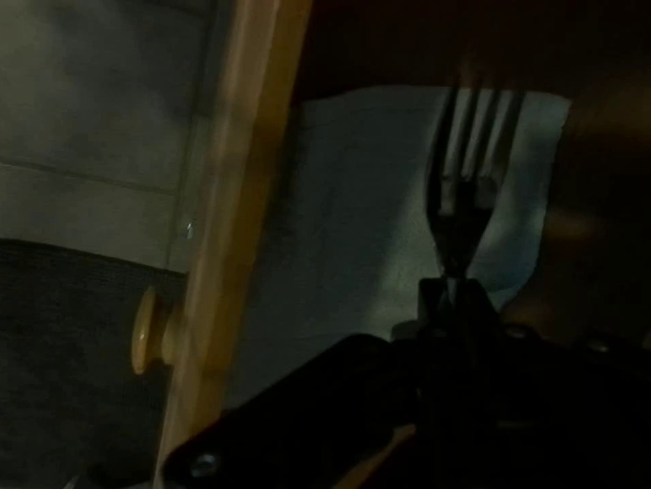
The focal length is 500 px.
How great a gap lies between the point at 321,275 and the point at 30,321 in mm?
882

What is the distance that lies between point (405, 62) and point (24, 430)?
117.1 centimetres

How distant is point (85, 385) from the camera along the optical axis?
3.547ft

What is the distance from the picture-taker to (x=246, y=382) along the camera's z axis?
1.183 feet

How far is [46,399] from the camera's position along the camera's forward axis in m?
1.080

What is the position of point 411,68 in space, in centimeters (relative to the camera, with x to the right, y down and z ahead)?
(5.1, -10.4, 29.3)

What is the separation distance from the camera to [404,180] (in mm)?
322

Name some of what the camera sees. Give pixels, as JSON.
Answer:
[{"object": "fork", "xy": [460, 215]}]

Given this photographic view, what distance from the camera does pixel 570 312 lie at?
1.303 ft

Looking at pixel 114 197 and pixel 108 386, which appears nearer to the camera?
pixel 114 197

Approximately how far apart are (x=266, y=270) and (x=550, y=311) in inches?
9.28

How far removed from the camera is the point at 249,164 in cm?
16.0

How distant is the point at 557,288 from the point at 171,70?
72.5 centimetres

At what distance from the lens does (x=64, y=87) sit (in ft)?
2.765

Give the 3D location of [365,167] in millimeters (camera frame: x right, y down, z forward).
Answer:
(25, -48, 310)

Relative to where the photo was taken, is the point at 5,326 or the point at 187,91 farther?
the point at 5,326

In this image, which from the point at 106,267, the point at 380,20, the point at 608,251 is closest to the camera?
the point at 380,20

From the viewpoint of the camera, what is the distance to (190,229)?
98.6 centimetres
